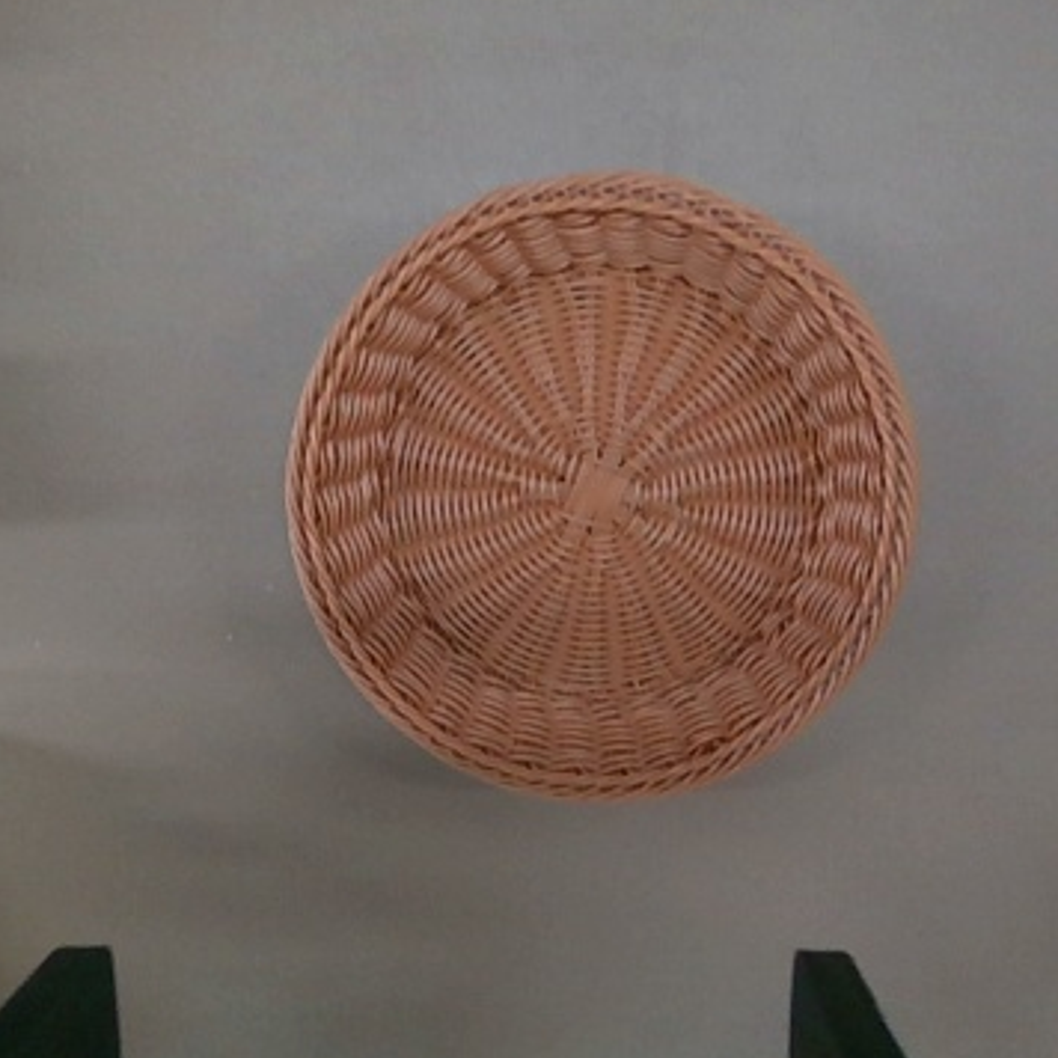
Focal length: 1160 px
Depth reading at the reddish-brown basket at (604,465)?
Approximately 575mm
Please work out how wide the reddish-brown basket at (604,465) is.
Approximately 289mm
